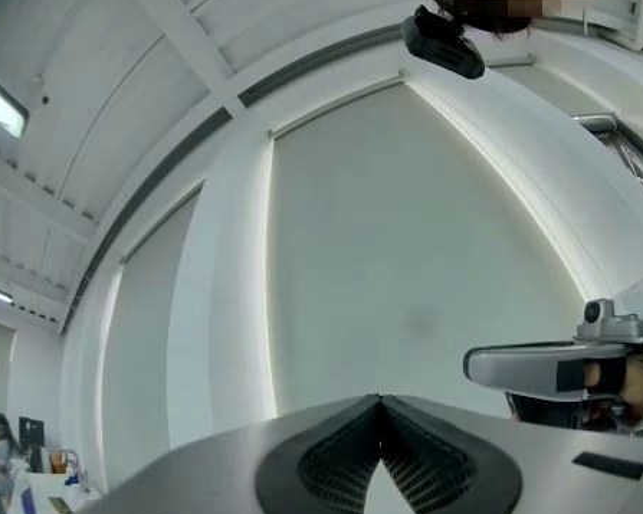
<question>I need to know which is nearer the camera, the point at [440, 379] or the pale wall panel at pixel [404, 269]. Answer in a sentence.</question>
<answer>The point at [440, 379] is closer to the camera.</answer>
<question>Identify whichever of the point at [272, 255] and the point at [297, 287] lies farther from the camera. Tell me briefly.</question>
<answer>The point at [272, 255].</answer>
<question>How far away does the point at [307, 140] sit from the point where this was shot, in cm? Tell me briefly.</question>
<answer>Roughly 98.8 cm from the viewpoint.</answer>
